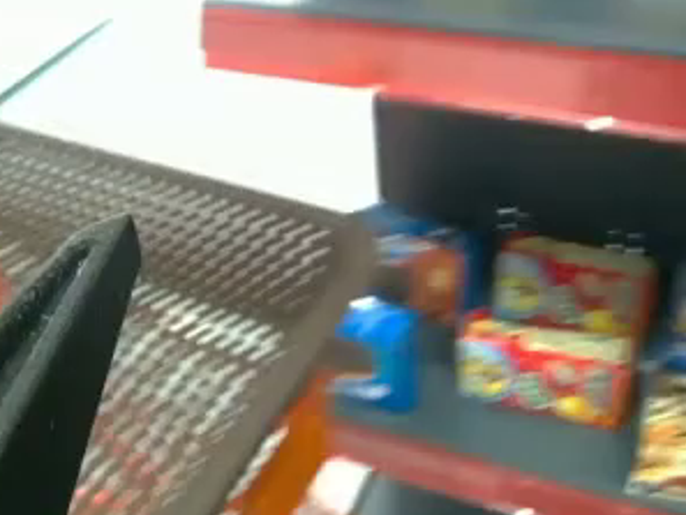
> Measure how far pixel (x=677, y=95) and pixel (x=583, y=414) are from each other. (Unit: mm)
I get 362 mm.
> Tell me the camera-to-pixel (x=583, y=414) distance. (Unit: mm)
Roughly 687 mm.
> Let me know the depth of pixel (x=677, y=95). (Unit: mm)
About 415 mm.
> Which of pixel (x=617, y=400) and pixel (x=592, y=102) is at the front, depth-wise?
Pixel (x=592, y=102), it seems.
